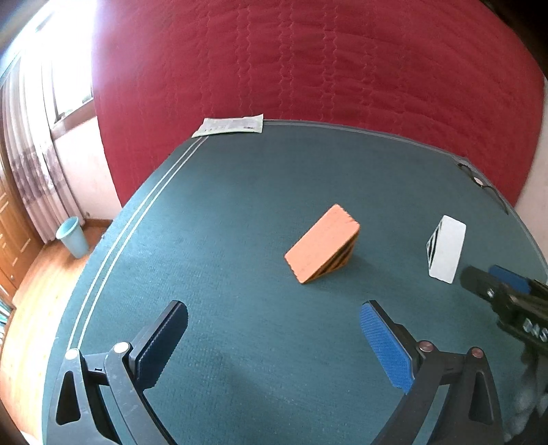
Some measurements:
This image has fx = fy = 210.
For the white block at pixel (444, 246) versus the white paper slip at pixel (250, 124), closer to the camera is the white block.
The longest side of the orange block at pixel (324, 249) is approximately 5.8 centimeters.
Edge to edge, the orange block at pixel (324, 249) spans 3.8 centimeters.
